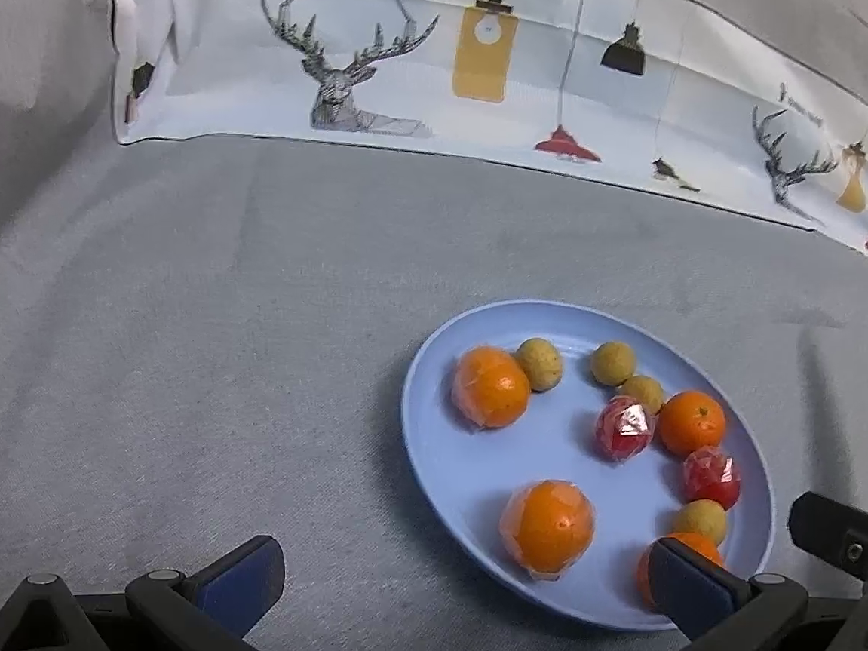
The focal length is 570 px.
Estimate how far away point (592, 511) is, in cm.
22.3
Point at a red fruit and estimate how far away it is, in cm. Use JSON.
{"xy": [710, 473], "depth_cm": 27.0}
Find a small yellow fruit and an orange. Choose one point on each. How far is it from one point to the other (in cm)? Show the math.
Small yellow fruit: at (538, 357), depth ≈ 29.5 cm
Orange: at (492, 388), depth ≈ 26.5 cm
Offset in the image plane ≈ 3.1 cm
Depth offset = 29.5 - 26.5 = 3.0 cm
Total distance = √(offset in the image plane² + depth offset²) = √(3.1² + 3.0²) = 4.3 cm
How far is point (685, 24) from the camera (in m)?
0.532
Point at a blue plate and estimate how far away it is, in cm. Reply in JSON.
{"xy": [467, 469], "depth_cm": 25.9}
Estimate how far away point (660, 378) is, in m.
0.328
